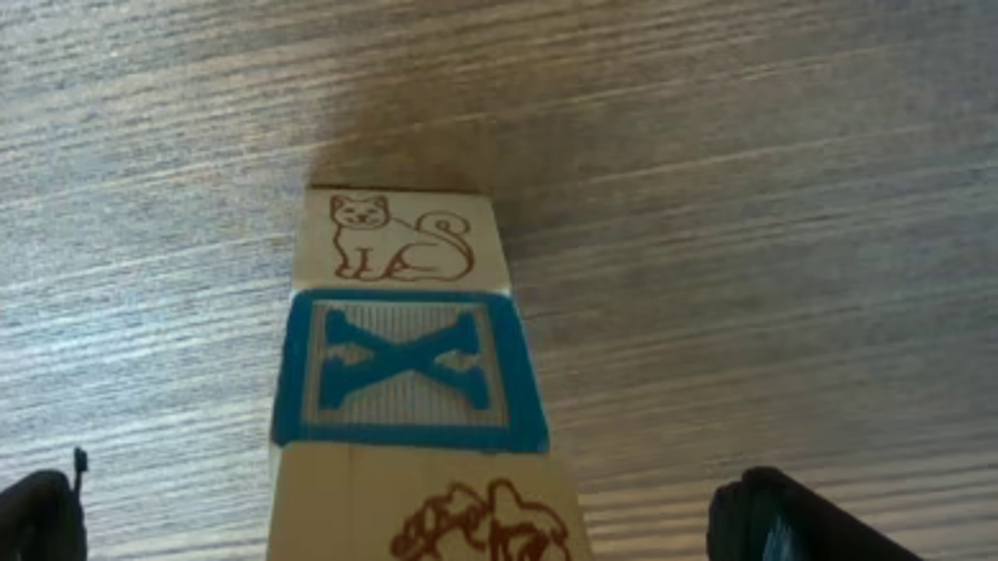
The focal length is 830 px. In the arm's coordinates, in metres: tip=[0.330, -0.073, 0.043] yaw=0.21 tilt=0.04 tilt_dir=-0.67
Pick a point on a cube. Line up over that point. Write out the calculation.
Cube: pixel (405, 372)
Going straight down, the gripper lands at: (404, 258)
Offset right in the picture ≈ 0.000 m
Offset up in the picture ≈ 0.010 m (measured in the arm's xy plane; from this camera angle, the point appears below the landing spot)
Picture right, in the arm's axes = (cos(yaw), sin(yaw)) = (cos(0.21), sin(0.21)) = (0.978, 0.208)
Picture up, in the arm's axes = (-sin(yaw), cos(yaw)) = (-0.208, 0.978)
Move = offset right · picture right + offset up · picture up = 0.000 · (0.978, 0.208) + 0.010 · (-0.208, 0.978) = (-0.002, 0.010) m
New position = tip + move = (0.330, -0.073) + (-0.002, 0.010) = (0.328, -0.063) m
Length of the move = √((-0.002)² + 0.010²) = 0.010 m
Lined up to begin with (within 0.02 m)? 0.010 < 0.02, so yes
